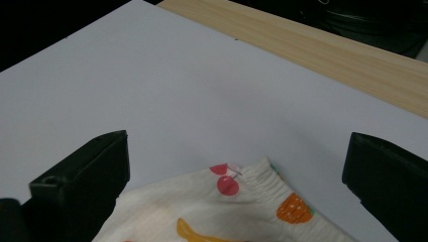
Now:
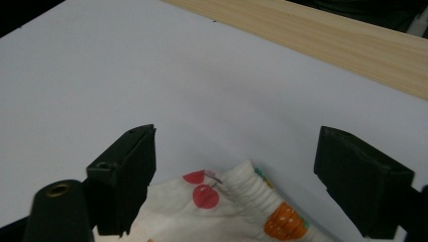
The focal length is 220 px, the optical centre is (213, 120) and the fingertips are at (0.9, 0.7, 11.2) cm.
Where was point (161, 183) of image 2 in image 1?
[191, 172]
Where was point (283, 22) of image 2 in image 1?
[296, 42]
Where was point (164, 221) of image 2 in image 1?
[191, 204]
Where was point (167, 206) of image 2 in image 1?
[195, 191]
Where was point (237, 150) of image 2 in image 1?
[248, 152]
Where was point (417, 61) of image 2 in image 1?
[418, 82]
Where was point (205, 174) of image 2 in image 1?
[228, 167]
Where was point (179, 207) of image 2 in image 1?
[205, 193]
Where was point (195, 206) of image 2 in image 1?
[219, 193]
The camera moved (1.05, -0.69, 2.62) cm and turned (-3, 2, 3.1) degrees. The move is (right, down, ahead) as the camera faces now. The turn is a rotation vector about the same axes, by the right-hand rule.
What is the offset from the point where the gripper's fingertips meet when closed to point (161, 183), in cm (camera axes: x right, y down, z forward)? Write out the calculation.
Match in image 1: (191, 172)
Lens distortion: small
With the camera's turn undone = (191, 172) rotated by (3, -2, -3.1) degrees = (186, 161)
Parallax in x = 186 - 161 = 25 px
Pixels from centre = 186 - 213 = -27 px
Depth = (focal length * move right - pixels from centre * move ahead) / parallax = (220 * 1.05 - (-27) * 2.62) / 25 = (231 - (-70.74)) / 25 = 301.74 / 25 = 12.1 cm
Right of the camera = (x - centre x) * depth / focal length = (161 - 213) * 12.1 / 220 = -2.9 cm
Down from the camera = (y - centre y) * depth / focal length = (183 - 120) * 12.1 / 220 = 3.5 cm
Offset = (right, down, depth) - fingertips = (-2.9, 3.5, 12.1) - (0.9, 0.7, 11.2) = (-3.8, 2.8, 0.9) cm
Is that point where the fingertips would close? no
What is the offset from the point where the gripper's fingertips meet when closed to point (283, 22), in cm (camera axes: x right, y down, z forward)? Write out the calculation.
Match in image 1: (296, 42)
Lens distortion: small
With the camera's turn undone = (296, 42) rotated by (3, -2, -3.1) degrees = (284, 26)
Parallax in y = 26 - 22 = 4 px, too small to triangulate
Estimated depth ~ 24.3 cm
Right of the camera = (x - centre x) * depth / focal length = (283 - 213) * 24.3 / 220 = 7.7 cm
Down from the camera = (y - centre y) * depth / focal length = (22 - 120) * 24.3 / 220 = -10.8 cm
Offset = (right, down, depth) - fingertips = (7.7, -10.8, 24.3) - (0.9, 0.7, 11.2) = (6.8, -11.5, 13.1) cm
Is that point where the fingertips would close? no
